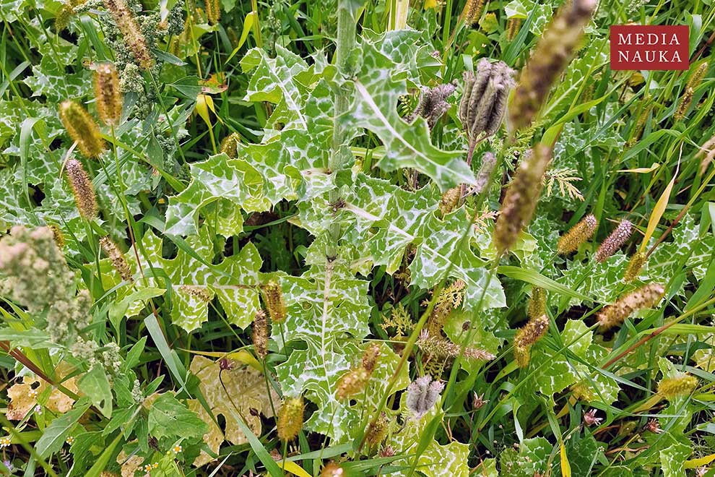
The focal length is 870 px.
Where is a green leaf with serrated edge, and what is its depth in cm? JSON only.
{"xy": [331, 342], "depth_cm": 61.3}
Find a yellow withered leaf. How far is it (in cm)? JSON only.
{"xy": [230, 402], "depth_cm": 64.9}
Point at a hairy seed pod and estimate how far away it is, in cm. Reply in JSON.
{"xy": [521, 198], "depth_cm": 40.1}
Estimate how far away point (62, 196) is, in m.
0.694
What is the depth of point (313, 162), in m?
0.585
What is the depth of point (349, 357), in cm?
61.3
